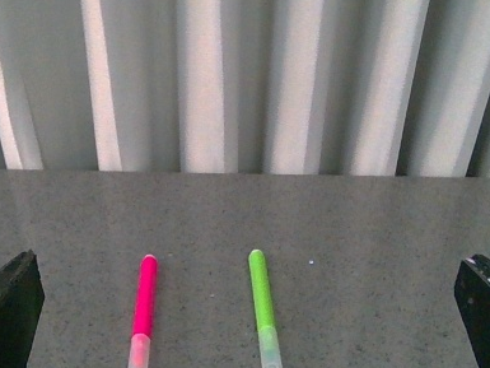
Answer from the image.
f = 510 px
(1) After going 46 centimetres forward, am I still short of the bright pink marker @ (144, 302)? (Y/N)
Solution: N
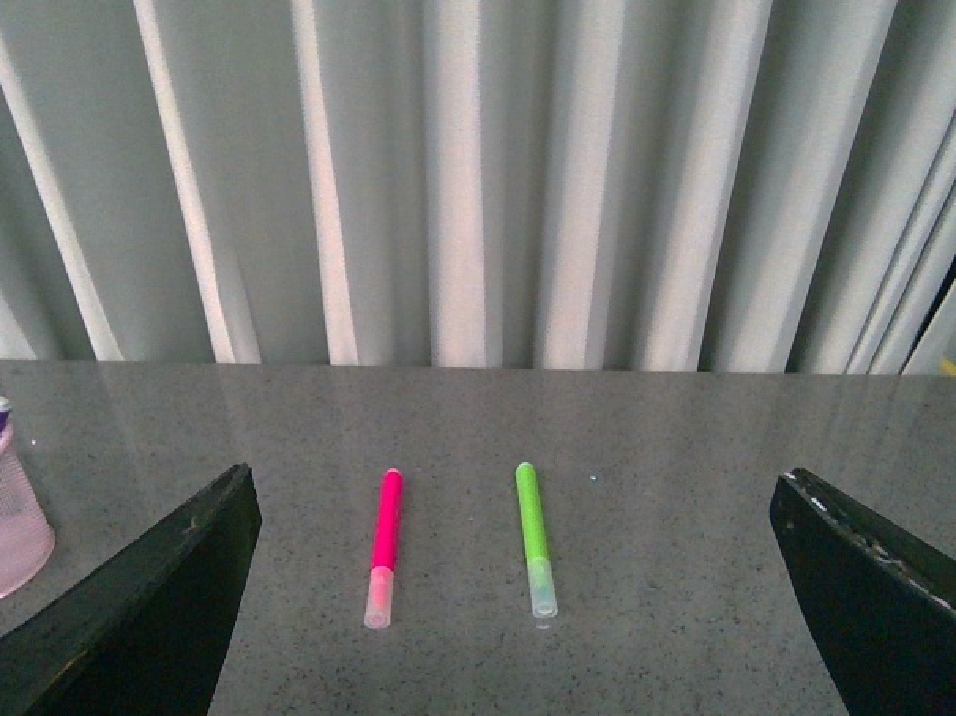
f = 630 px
(2) After going 60 centimetres forward, am I still short of the bright pink marker @ (385, 535)? (Y/N)
Solution: N
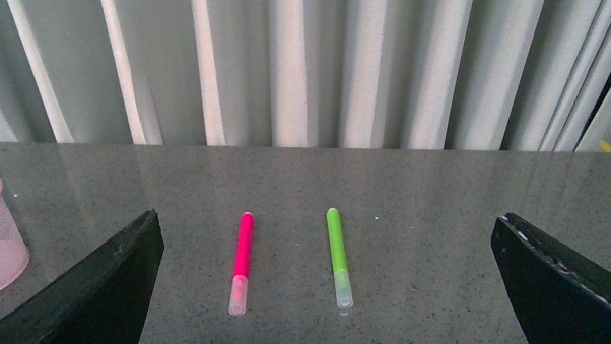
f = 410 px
(3) After going 59 centimetres forward, am I still short of the bright pink marker @ (247, 224)? (Y/N)
Solution: N
